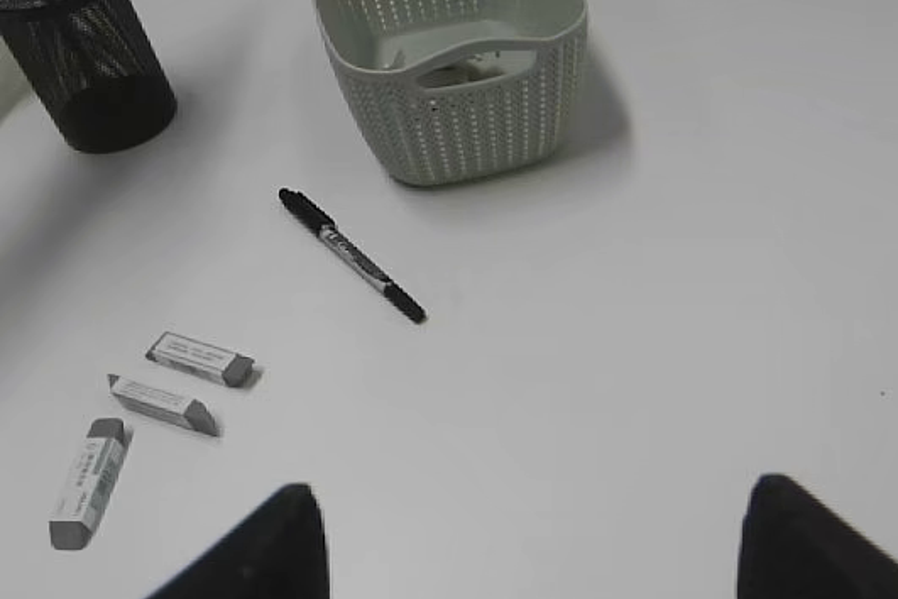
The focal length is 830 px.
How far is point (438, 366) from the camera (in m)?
0.431
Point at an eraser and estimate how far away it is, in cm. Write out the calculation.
Location: (153, 401)
Edge pixels: (110, 389), (215, 421)
Apparent size = sqrt((215 - 110)^2 + (421 - 389)^2) = 110 px
Real size ≈ 5.6 cm
Depth = focal length * real size / apparent size = 830 * 5.6 / 110 = 42.3 cm
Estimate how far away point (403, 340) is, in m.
0.443
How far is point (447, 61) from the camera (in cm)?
45.6
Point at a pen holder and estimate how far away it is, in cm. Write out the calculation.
Location: (80, 46)
Edge pixels: (33, 87), (144, 34)
Apparent size = sqrt((144 - 33)^2 + (87 - 34)^2) = 123 px
Real size ≈ 7.5 cm
Depth = focal length * real size / apparent size = 830 * 7.5 / 123 = 50.6 cm
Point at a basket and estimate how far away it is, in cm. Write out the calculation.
Location: (460, 83)
Edge pixels: (342, 90), (579, 90)
Apparent size = 579 - 342 = 237 px
Real size ≈ 13.9 cm
Depth = focal length * real size / apparent size = 830 * 13.9 / 237 = 48.7 cm
